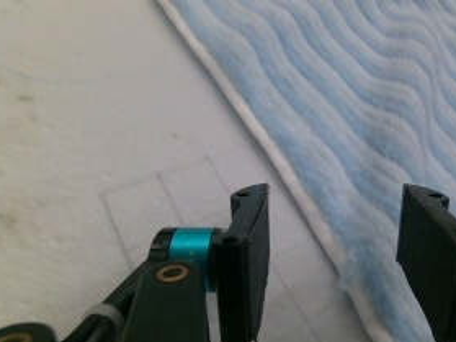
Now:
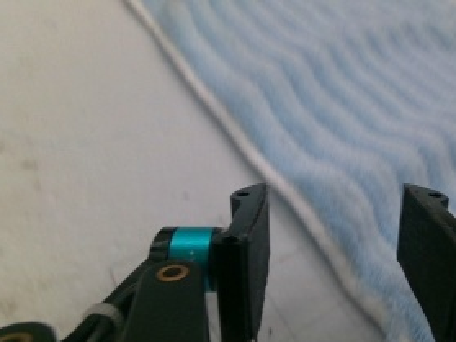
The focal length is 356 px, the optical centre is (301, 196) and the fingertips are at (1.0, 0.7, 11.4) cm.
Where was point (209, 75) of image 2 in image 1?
[200, 25]
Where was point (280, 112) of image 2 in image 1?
[267, 66]
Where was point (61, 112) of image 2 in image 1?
[55, 51]
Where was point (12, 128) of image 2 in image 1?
[7, 63]
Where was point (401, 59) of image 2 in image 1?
[386, 23]
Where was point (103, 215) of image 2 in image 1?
[96, 146]
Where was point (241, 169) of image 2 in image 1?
[228, 116]
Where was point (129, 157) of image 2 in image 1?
[122, 97]
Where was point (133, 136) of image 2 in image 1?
[125, 78]
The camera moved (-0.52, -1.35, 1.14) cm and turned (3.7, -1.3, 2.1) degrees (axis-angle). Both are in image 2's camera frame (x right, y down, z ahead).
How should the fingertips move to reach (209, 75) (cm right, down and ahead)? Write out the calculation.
Match in image 1: (200, 25)
Lens distortion: small, but there's too little parallax to triangulate reliably
Depth by eye ≈ 18.3 cm
Right of the camera = (x − centre x) × depth / focal length = (209 − 301) × 18.3 / 356 = -4.7 cm
Down from the camera = (y − centre y) × depth / focal length = (75 − 196) × 18.3 / 356 = -6.2 cm
Offset = (right, down, depth) − fingertips = (-4.7, -6.2, 18.3) − (1.0, 0.7, 11.4) = (-5.7, -6.9, 6.9) cm
Between the fingers? no
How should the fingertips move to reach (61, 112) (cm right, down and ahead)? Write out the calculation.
Match in image 1: (55, 51)
Lens distortion: small
With the camera's turn undone = (55, 51) rotated by (-3.7, 1.3, -2.1) degrees = (68, 88)
Shift in y = 88 − 112 = -24 px
Pixels from centre = 88 − 196 = -108 px
Depth = (focal length × move down − pixels from centre × move ahead) / shift = (356 × (-1.35) − (-108) × 1.14) / (-24) = (-480.6 − (-123.12)) / (-24) = -357.48 / (-24) = 14.9 cm
Right of the camera = (x − centre x) × depth / focal length = (61 − 301) × 14.9 / 356 = -10.0 cm
Down from the camera = (y − centre y) × depth / focal length = (112 − 196) × 14.9 / 356 = -3.5 cm
Offset = (right, down, depth) − fingertips = (-10.0, -3.5, 14.9) − (1.0, 0.7, 11.4) = (-11.0, -4.2, 3.5) cm
Between the fingers? no
